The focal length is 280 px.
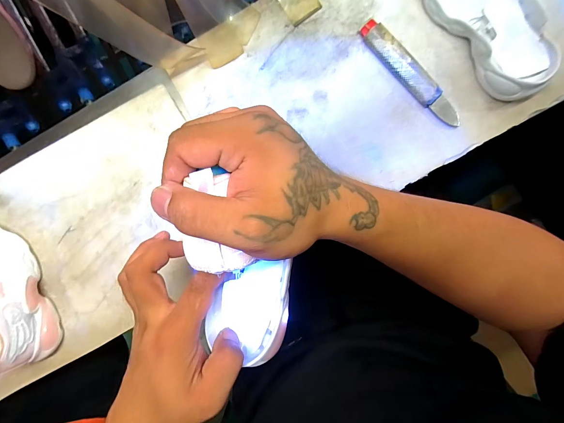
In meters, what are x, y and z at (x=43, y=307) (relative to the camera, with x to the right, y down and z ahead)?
(-0.313, 0.126, 0.371)

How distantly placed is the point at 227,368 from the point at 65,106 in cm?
45.6

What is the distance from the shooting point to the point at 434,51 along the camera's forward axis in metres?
0.345

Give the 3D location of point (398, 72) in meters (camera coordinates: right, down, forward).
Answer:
(0.139, -0.167, 0.337)

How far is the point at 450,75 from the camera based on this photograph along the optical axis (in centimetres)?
34.6

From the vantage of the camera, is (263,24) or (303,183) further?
(263,24)

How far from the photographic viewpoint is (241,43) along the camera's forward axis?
36.0 cm

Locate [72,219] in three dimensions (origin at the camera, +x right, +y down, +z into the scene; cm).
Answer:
(-28.4, 1.1, 38.4)

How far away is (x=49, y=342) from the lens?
0.368 metres

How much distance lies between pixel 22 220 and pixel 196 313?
1.127ft

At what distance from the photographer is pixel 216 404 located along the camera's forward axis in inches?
8.20

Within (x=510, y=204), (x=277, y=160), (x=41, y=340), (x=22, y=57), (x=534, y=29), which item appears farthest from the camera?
(x=510, y=204)

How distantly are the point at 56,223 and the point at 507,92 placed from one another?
1.929ft

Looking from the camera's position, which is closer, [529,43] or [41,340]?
[529,43]

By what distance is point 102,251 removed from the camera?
38.2 centimetres

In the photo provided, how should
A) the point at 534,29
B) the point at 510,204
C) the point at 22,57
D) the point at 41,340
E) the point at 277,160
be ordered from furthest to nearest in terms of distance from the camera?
1. the point at 510,204
2. the point at 22,57
3. the point at 41,340
4. the point at 534,29
5. the point at 277,160

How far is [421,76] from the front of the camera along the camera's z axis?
33.5 centimetres

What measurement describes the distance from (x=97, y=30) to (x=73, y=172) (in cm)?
20.2

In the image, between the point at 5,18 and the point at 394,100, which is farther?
the point at 5,18

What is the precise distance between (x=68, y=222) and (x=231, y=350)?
1.028ft

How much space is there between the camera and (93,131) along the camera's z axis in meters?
0.379

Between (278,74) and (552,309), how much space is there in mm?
355

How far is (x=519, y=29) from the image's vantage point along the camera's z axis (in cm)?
31.9
